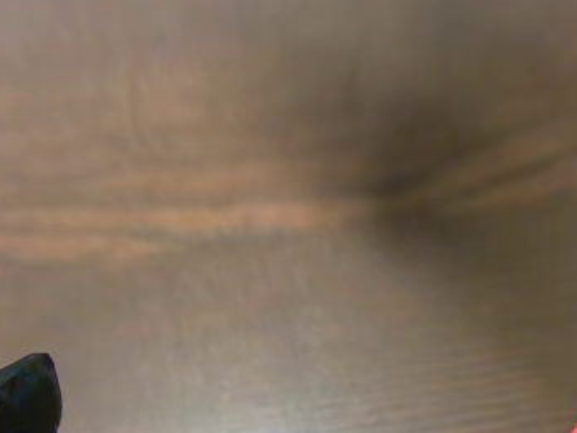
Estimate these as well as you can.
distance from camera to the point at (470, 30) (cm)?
31.3 cm
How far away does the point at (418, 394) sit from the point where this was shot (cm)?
26.8 cm
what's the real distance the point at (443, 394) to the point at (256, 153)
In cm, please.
16.4 cm
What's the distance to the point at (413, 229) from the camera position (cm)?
28.9 cm
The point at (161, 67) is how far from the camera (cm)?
33.6 cm
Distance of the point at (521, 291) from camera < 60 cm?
Yes
